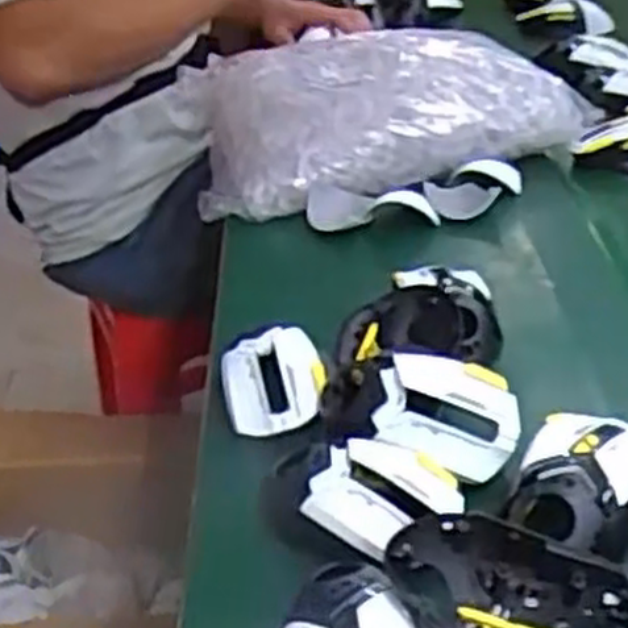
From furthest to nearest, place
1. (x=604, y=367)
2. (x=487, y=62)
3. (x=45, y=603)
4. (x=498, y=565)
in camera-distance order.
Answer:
(x=45, y=603) > (x=487, y=62) > (x=604, y=367) > (x=498, y=565)

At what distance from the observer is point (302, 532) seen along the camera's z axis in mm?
544

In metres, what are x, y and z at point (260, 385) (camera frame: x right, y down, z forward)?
(-0.033, 0.044, 0.643)

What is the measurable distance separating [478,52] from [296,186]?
245mm

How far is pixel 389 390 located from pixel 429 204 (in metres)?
0.310

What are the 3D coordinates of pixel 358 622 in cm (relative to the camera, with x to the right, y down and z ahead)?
(2.0, 13.5, 45.9)

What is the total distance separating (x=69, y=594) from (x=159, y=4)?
60.5 centimetres

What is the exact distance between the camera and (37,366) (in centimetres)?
229.2

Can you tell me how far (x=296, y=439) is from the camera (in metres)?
0.603

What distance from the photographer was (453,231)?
0.840 metres

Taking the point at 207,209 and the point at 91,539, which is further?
the point at 91,539

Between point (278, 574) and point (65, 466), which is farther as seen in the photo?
point (65, 466)

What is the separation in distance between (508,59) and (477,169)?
0.158m

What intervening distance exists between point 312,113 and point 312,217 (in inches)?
5.25

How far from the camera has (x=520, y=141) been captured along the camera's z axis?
909mm

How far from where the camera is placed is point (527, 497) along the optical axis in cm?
51.9

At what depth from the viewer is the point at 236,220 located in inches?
35.23

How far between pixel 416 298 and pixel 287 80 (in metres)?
0.401

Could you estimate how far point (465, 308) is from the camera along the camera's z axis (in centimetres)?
67.2

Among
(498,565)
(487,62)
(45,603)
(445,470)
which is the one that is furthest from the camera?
(45,603)

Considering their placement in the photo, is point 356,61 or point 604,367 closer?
point 604,367

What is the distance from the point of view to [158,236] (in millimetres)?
1231

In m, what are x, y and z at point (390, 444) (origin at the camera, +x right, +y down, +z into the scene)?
(0.042, 0.072, 0.569)
